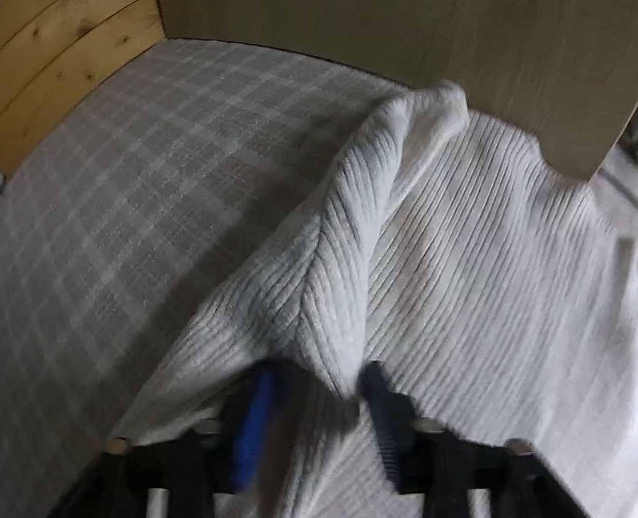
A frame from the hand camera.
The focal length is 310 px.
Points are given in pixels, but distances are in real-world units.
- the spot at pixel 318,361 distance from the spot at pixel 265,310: 1 inch
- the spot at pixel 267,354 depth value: 4 inches
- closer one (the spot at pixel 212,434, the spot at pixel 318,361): the spot at pixel 212,434
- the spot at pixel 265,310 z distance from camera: 5 inches
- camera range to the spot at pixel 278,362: 4 inches
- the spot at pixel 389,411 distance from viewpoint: 3 inches
